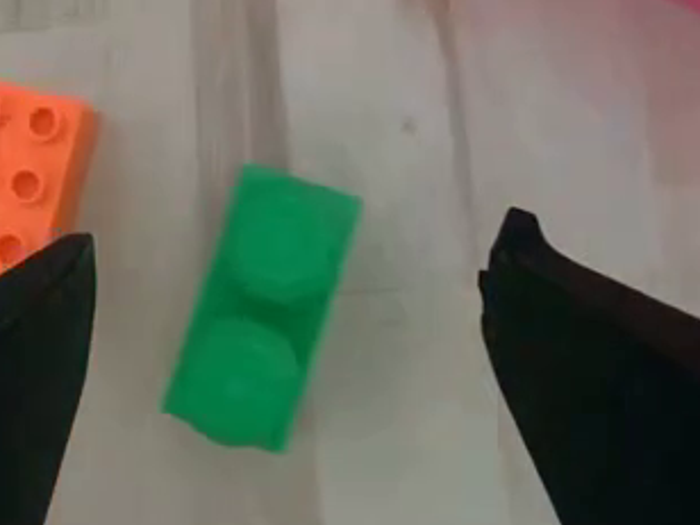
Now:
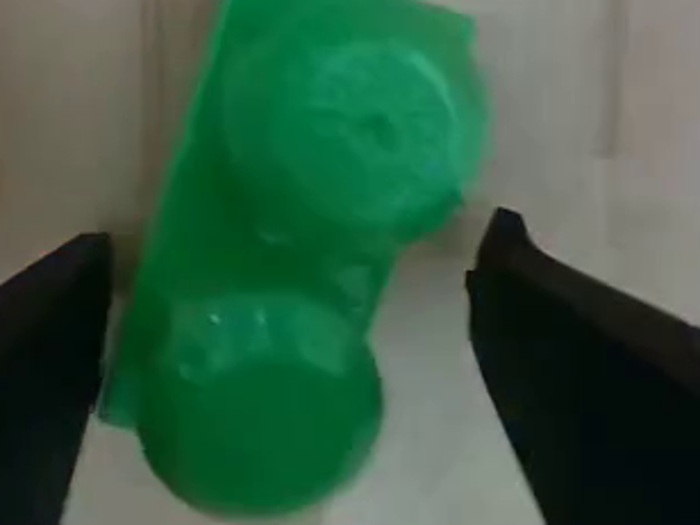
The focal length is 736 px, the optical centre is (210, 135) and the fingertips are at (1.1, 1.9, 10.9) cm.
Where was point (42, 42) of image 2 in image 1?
[150, 223]
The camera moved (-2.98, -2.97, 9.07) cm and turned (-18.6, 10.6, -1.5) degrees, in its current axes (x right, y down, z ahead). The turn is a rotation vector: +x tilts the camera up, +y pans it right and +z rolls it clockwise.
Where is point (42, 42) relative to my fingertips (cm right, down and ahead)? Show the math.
Match in image 1: (150, 223)
Lens distortion: small
Without the rotation = (150, 223) rotated by (18.6, -10.6, 1.5) degrees = (7, -24)
Parallax in y = -24 - 42 = -66 px
Pixels from centre = -24 - 135 = -159 px
Depth = (focal length * move down - pixels from centre * move ahead) / parallax = (736 * (-2.97) - (-159) * 9.07) / (-66) = (-2185.92 - (-1442.13)) / (-66) = -743.79 / (-66) = 11.3 cm
Right of the camera = (x - centre x) * depth / focal length = (42 - 210) * 11.3 / 736 = -2.6 cm
Down from the camera = (y - centre y) * depth / focal length = (42 - 135) * 11.3 / 736 = -1.4 cm
From the fingertips = (right, down, depth) - fingertips = (-2.6, -1.4, 11.3) - (1.1, 1.9, 10.9) = (-3.7, -3.3, 0.4) cm
Between the fingers? no
